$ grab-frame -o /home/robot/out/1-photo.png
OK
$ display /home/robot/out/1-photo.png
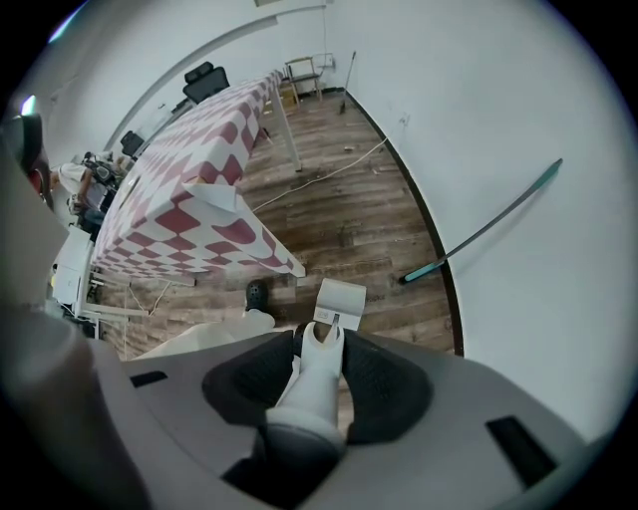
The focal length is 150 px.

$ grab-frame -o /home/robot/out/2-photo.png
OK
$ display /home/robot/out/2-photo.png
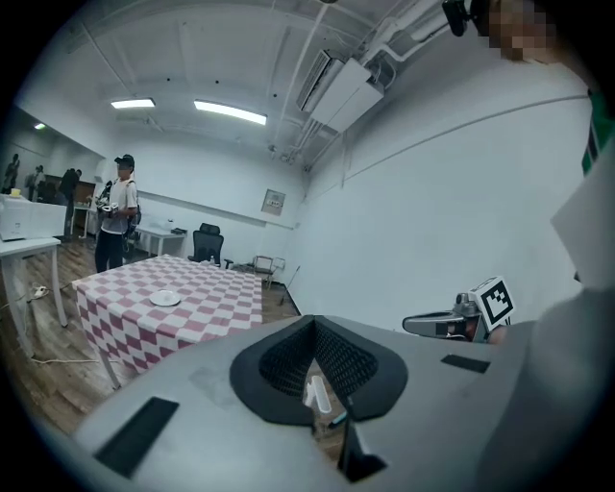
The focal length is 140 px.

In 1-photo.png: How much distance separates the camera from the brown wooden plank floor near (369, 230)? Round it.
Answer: About 89 centimeters from the camera.
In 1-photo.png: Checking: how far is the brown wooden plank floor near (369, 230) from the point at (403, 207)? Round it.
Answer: Straight line: 30 centimeters.
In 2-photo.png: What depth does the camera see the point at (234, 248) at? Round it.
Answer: It's roughly 302 centimeters from the lens.
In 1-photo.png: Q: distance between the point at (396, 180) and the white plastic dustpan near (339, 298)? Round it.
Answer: It's about 94 centimeters.
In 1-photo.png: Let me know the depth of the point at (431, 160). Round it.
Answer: Roughly 63 centimeters from the viewpoint.
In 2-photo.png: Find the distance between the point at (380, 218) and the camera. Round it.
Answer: Somewhere near 115 centimeters.
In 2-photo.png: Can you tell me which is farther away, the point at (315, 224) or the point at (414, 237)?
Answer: The point at (315, 224), I'd say.
